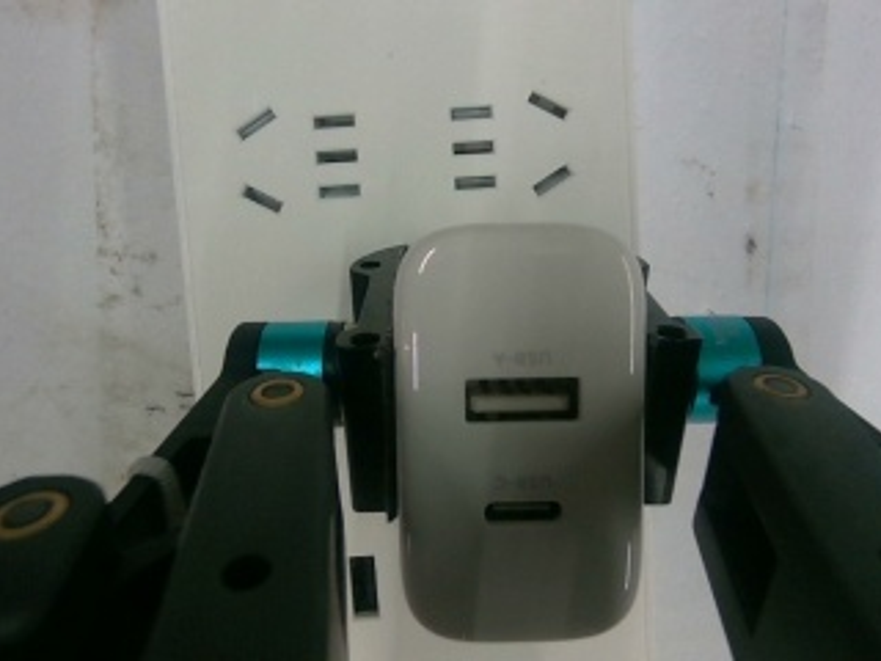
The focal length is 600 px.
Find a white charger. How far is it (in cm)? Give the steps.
Location: (516, 296)
Edges: (397, 432), (640, 432)
Apparent span = 640 − 397 = 243 px
Actual span ≈ 3.4 cm
Depth = focal length × actual span / apparent span = 600 × 3.4 / 243 = 8.4 cm
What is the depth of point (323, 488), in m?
0.061
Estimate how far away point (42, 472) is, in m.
0.144
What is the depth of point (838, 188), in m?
0.141
